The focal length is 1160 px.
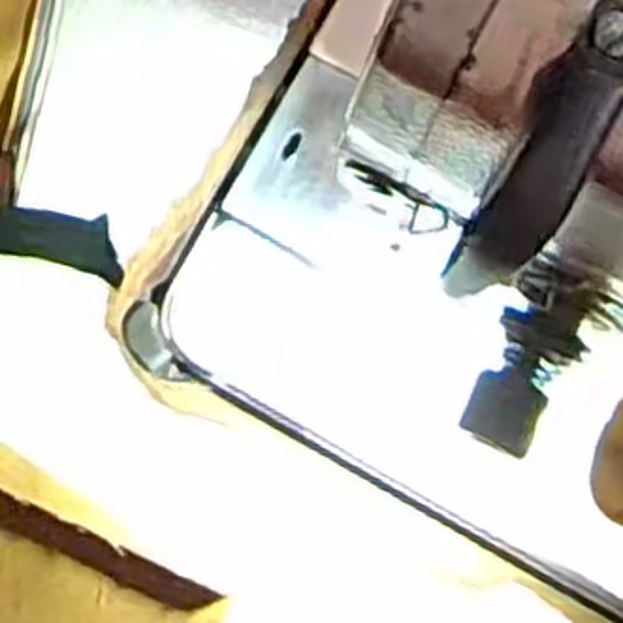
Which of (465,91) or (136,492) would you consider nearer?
(465,91)

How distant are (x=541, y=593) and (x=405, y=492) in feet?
0.172

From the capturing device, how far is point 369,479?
39.0 cm

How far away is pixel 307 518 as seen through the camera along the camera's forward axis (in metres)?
0.388

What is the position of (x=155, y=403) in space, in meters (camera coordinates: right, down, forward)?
(-0.053, 0.031, 0.391)

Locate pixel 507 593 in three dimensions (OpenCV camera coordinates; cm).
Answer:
(6.2, 8.9, 38.3)

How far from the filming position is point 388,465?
390 millimetres

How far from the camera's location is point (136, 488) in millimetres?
387

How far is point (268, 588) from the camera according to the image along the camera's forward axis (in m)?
0.385

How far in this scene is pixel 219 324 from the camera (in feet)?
1.298

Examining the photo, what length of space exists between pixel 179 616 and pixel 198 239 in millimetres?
123

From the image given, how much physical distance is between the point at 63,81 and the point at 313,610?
19.7cm

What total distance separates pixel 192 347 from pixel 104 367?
0.100 ft

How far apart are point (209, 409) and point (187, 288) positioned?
4.1 cm

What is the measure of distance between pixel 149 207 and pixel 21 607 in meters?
0.137

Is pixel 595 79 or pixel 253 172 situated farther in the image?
pixel 253 172

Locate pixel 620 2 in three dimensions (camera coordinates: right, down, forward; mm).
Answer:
(48, -48, 181)

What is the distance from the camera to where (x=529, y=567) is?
0.387 meters

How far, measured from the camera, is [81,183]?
0.390 m

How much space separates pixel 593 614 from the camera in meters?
0.386
